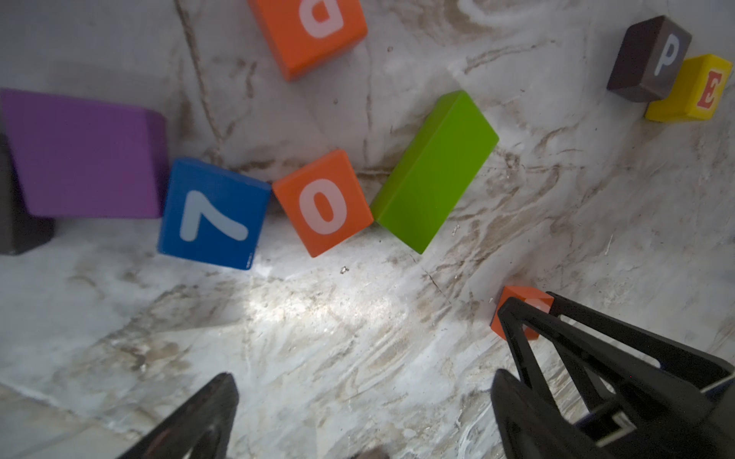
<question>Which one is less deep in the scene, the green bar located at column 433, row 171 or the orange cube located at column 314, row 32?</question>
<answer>It's the orange cube.</answer>
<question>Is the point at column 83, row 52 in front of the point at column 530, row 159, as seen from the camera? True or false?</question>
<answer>true</answer>
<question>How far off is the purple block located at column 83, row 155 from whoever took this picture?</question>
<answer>The camera is 7.0 cm from the purple block located at column 83, row 155.</answer>
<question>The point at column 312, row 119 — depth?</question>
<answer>Approximately 10.1 cm.</answer>
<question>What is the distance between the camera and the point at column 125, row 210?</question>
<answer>7.7 cm or so.</answer>
